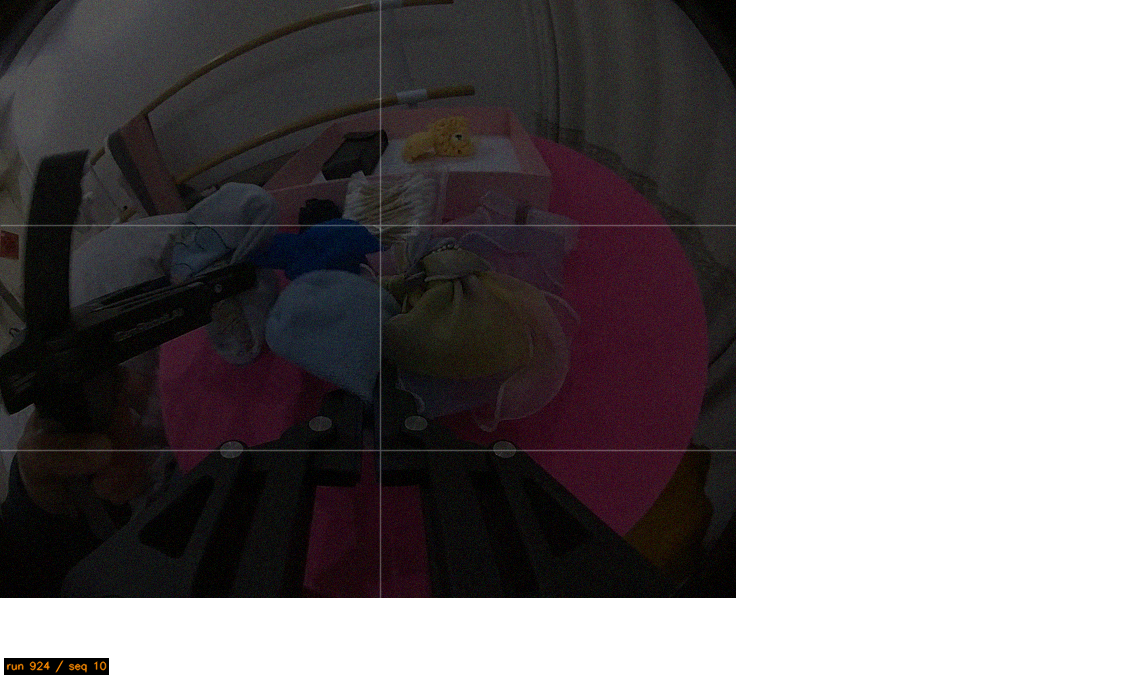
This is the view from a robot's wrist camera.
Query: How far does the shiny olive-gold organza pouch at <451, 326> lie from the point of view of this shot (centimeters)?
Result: 10.2
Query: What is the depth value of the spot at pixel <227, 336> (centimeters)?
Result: 16.0
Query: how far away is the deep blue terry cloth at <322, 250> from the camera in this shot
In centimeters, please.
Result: 17.5
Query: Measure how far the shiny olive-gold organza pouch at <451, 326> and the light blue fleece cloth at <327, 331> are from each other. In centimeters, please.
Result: 4.6
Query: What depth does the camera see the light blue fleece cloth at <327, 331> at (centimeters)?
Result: 10.3
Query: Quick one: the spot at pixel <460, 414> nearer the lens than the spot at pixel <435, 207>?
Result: Yes
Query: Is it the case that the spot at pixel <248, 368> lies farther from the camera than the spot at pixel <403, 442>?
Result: Yes
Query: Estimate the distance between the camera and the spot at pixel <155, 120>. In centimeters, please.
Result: 115.9
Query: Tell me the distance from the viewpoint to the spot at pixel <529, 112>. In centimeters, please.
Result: 131.4
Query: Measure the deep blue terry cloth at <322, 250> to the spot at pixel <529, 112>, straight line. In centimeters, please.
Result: 195.4
